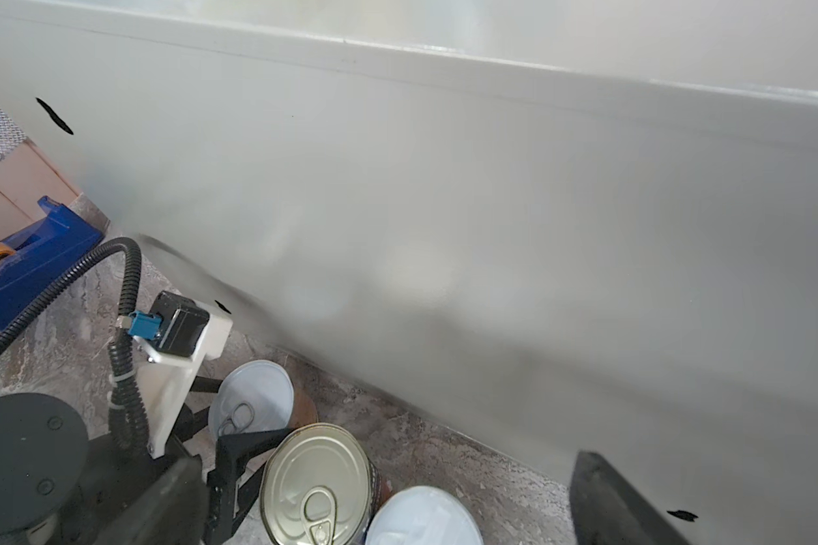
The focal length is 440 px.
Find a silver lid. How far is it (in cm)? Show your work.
Pixel: (315, 483)
Edges: (261, 491), (370, 491)
Span in the image = 370 − 261 = 109 px
True span ≈ 7.2 cm
Distance = focal length × true span ÷ span in the image = 440 × 7.2 ÷ 109 = 29.1 cm
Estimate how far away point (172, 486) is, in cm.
8.3
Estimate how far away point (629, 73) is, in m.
0.09
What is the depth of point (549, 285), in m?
0.15
